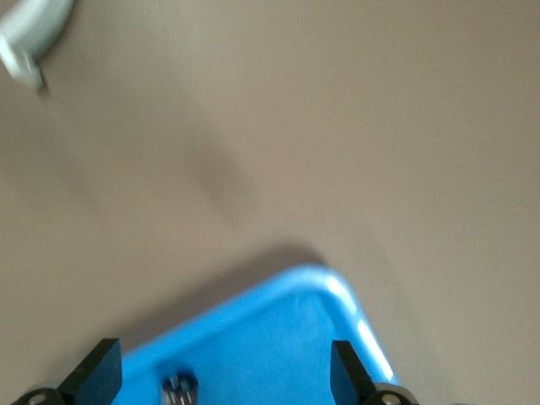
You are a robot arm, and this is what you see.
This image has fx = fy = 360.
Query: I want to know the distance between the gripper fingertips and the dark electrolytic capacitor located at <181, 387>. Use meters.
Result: 0.139 m
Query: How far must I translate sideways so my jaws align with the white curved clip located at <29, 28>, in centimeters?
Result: 13.1 cm to the left
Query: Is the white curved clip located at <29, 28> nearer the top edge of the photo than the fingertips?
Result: yes
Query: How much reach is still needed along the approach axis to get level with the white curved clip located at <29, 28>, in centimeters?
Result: 7.9 cm
